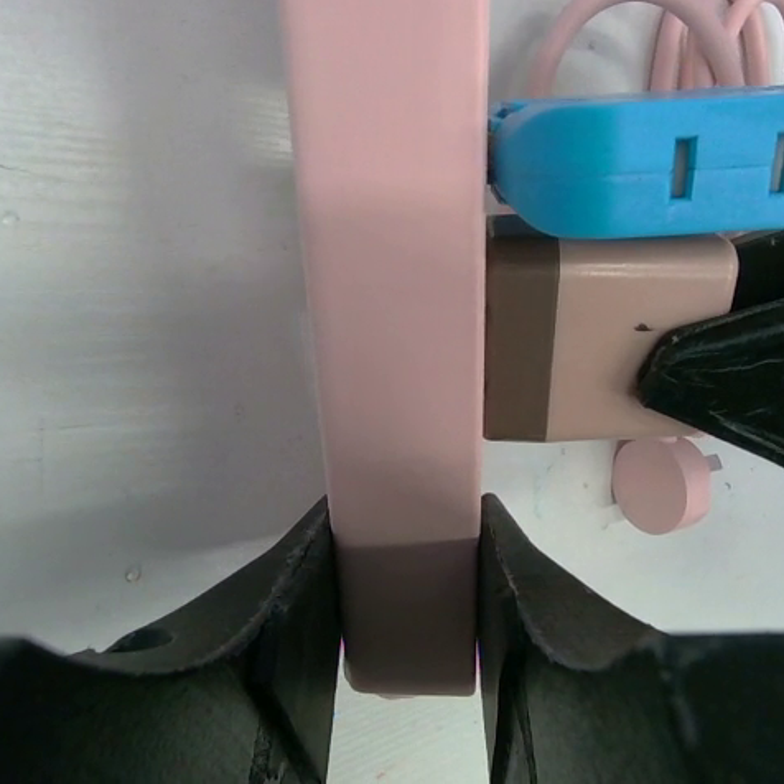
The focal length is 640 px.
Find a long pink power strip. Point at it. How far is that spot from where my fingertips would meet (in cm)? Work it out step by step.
Where the fingertips would meet: at (413, 500), depth ≈ 14.8 cm
Long pink power strip: at (389, 68), depth ≈ 8.2 cm
Forward = object depth - fingertip depth = 8.2 - 14.8 = -6.6 cm
Right of the fingertips ≈ 0.1 cm
Down from the fingertips ≈ -6.6 cm
Total distance = sqrt(forward^2 + right^2 + down^2) = sqrt((-6.6)^2 + 0.1^2 + (-6.6)^2) = 9.3 cm
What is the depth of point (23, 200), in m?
0.13
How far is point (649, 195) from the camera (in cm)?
8.4
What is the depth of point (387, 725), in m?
0.21
